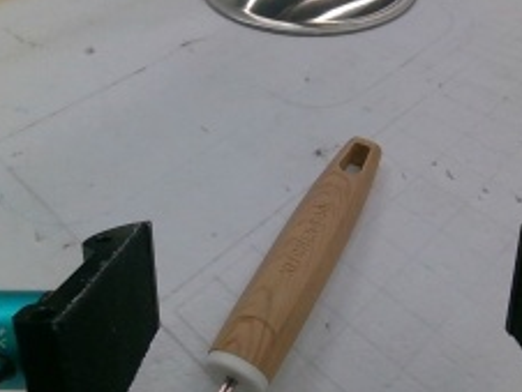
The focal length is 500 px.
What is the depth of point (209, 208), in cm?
21.2
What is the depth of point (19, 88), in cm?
26.6
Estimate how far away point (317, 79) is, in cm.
27.1
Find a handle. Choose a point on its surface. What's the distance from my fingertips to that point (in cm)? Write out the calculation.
Where the fingertips would meet: at (327, 261), depth ≈ 11.4 cm
Handle: at (257, 335), depth ≈ 15.3 cm
Ahead = object depth - fingertip depth = 15.3 - 11.4 = 3.9 cm
Right of the fingertips ≈ -1.8 cm
Down from the fingertips ≈ 2.5 cm
Distance = sqrt(ahead^2 + right^2 + down^2) = sqrt(3.9^2 + (-1.8)^2 + 2.5^2) = 5.0 cm
